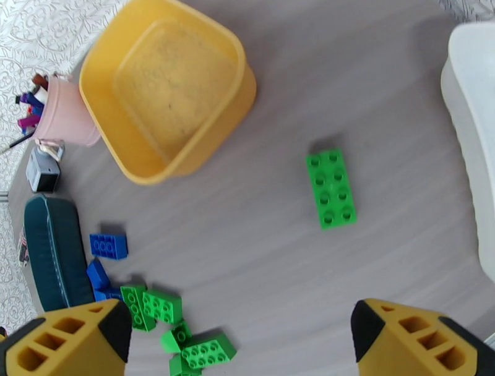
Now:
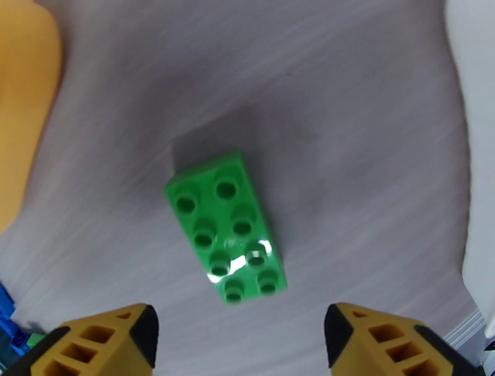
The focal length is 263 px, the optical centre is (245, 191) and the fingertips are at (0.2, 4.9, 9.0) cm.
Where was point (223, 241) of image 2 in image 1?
[328, 185]
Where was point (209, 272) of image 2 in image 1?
[318, 202]
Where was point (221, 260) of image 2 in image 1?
[325, 194]
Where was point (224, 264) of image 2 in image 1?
[327, 197]
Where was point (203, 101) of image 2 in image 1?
[324, 126]
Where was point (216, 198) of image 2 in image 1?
[328, 161]
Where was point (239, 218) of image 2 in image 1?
[337, 172]
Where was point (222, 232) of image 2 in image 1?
[328, 179]
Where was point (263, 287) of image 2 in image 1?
[344, 215]
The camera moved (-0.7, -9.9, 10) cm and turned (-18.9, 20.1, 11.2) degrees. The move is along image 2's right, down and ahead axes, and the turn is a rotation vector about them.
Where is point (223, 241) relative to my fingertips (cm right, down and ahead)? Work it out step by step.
In image 1: (328, 185)
Lens distortion: small
Corrected for the turn = (328, 185) rotated by (18.9, -20.1, -11.2) degrees = (224, 89)
Shift in y = 89 - 241 = -152 px
Pixels from centre = 89 - 191 = -102 px
Depth = (focal length · move down - pixels from centre · move ahead) / shift = (263 · (-9.9) - (-102) · 10) / (-152) = (-2603.7 - (-1020)) / (-152) = -1583.7 / (-152) = 10.4 cm
Right of the camera = (x - centre x) · depth / focal length = (223 - 245) · 10.4 / 263 = -0.9 cm
Down from the camera = (y - centre y) · depth / focal length = (241 - 191) · 10.4 / 263 = 2.0 cm
From the fingertips = (right, down, depth) - fingertips = (-0.9, 2.0, 10.4) - (0.2, 4.9, 9.0) = (-1.1, -2.9, 1.4) cm
Between the fingers? no
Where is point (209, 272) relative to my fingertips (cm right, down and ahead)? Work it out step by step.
In image 1: (318, 202)
Lens distortion: small
Corrected for the turn = (318, 202) rotated by (18.9, -20.1, -11.2) degrees = (217, 108)
Shift in y = 108 - 272 = -164 px
Pixels from centre = 108 - 191 = -83 px
Depth = (focal length · move down - pixels from centre · move ahead) / shift = (263 · (-9.9) - (-83) · 10) / (-164) = (-2603.7 - (-830)) / (-164) = -1773.7 / (-164) = 10.8 cm
Right of the camera ≈ -1.6 cm
Down from the camera ≈ 3.5 cm
From the fingertips = (right, down, depth) - fingertips = (-1.6, 3.5, 10.8) - (0.2, 4.9, 9.0) = (-1.8, -1.4, 1.8) cm
Between the fingers? no
